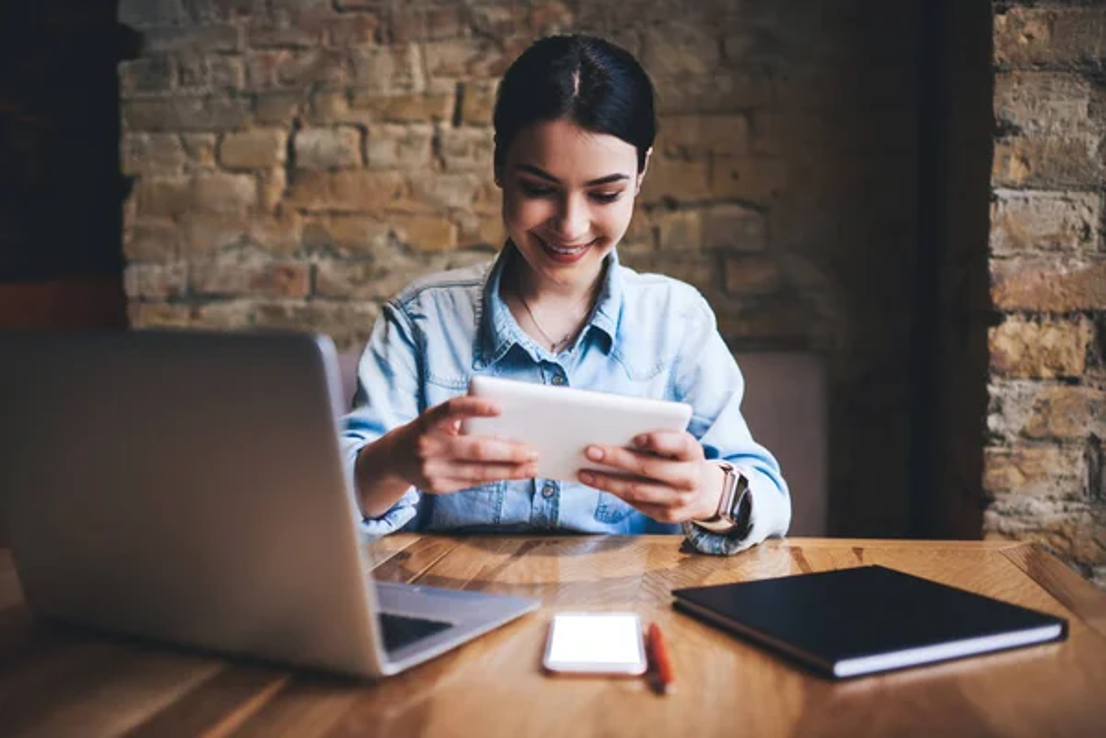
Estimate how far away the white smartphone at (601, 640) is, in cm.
73.5
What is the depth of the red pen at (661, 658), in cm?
69.0
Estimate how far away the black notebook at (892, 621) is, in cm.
77.2
